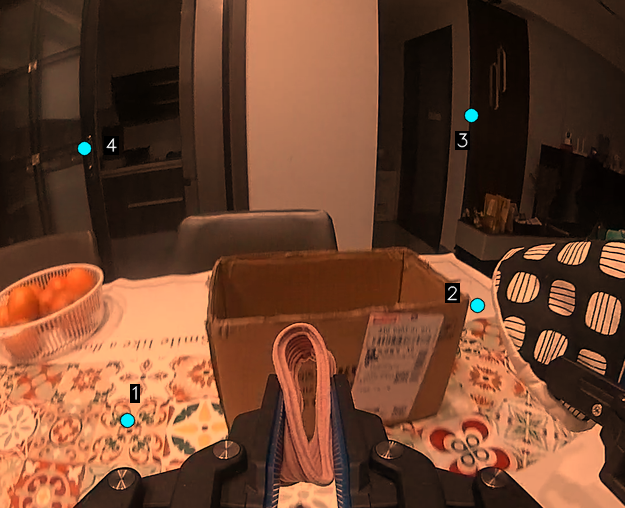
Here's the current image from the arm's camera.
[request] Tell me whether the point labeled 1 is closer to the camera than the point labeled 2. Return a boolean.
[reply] true
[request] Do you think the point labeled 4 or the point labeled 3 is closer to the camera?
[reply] the point labeled 4
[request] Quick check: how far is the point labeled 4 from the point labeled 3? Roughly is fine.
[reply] about 2.5 m
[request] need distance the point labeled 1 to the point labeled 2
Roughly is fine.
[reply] about 0.6 m
